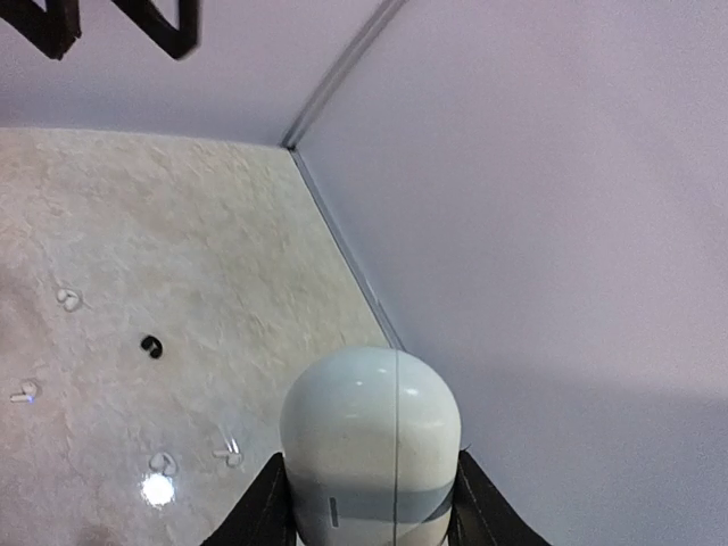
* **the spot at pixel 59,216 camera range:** 388 millimetres.
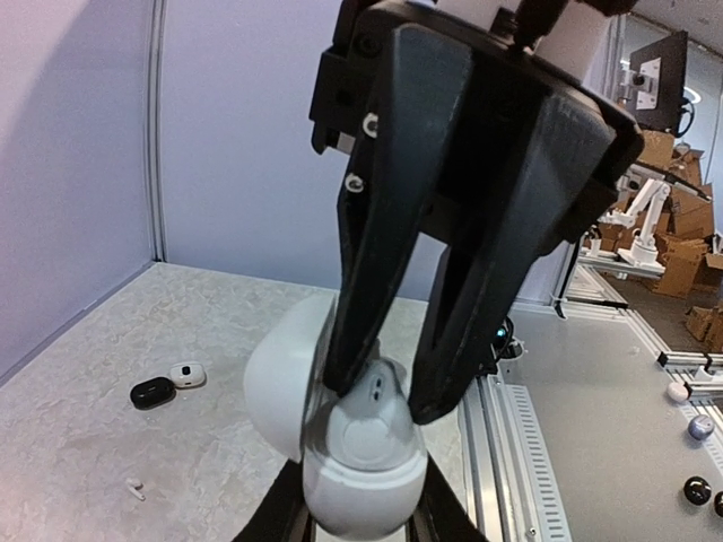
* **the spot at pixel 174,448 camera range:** 406 millimetres.
